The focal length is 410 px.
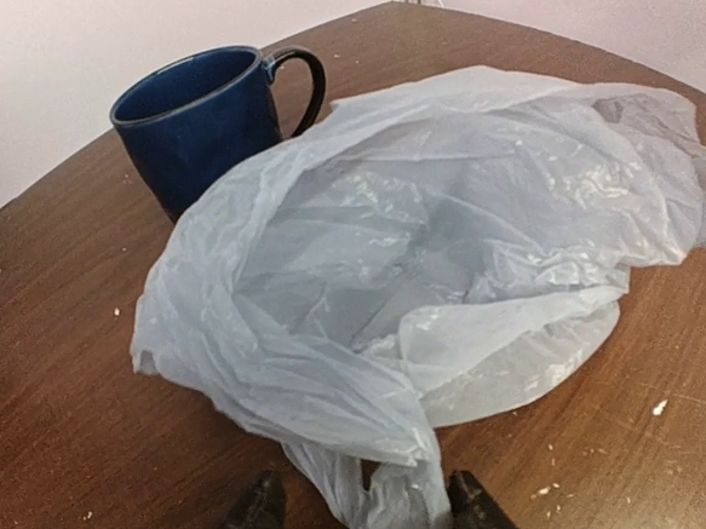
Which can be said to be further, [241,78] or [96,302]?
[96,302]

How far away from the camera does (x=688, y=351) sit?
13.7cm

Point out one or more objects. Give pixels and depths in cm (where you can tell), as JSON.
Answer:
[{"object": "mug", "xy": [199, 118], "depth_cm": 16.9}, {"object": "bag", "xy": [446, 256]}]

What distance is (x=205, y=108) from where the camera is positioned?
0.552ft

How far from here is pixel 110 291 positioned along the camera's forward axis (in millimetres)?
217

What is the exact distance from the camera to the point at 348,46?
41.3 centimetres

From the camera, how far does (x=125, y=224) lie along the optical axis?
0.851 feet

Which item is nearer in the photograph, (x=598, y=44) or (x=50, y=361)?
(x=50, y=361)

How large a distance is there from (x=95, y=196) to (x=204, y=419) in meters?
0.243

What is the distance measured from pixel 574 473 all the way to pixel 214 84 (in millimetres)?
274

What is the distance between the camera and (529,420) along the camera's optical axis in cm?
13.6

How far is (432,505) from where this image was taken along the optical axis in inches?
2.96

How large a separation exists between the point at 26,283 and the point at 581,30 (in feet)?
2.145

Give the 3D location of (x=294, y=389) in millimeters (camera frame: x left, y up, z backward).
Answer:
(12, -27, -84)

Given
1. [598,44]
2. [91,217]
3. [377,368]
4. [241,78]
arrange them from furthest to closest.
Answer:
[598,44] > [91,217] > [241,78] > [377,368]

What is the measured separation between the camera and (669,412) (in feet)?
0.404

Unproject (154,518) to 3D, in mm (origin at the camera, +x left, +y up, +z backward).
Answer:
(81, -102, -129)

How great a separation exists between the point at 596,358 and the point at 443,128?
4.40 inches
